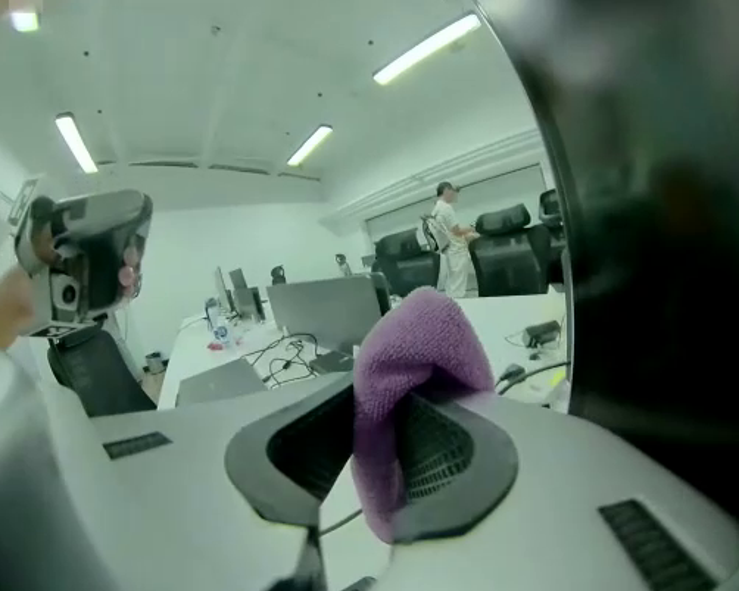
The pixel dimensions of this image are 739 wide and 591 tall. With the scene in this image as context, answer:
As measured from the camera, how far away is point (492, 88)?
2051 mm

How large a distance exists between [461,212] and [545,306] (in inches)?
128.32

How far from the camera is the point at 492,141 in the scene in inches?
81.71

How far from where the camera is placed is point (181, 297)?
318.6 cm

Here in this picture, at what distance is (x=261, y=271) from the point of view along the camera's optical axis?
4.191 meters

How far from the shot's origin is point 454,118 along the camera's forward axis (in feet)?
8.645

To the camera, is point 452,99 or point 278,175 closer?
point 452,99

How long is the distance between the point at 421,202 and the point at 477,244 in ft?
9.496

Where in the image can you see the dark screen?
[672, 193]

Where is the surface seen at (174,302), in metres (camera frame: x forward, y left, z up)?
(3.095, 3.281, -0.201)

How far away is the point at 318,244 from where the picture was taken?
5.172 meters

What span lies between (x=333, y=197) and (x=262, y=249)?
82.83 inches

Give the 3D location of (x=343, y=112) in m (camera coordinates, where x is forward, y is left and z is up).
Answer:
(2.923, 0.451, 2.991)

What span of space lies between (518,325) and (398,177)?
376.6 cm

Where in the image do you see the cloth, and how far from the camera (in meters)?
[414, 355], 0.072 meters

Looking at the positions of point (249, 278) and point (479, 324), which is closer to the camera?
point (479, 324)

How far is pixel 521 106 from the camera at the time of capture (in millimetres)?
1938

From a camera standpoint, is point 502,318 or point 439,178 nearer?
point 502,318

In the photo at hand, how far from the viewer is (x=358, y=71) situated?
6.752 feet
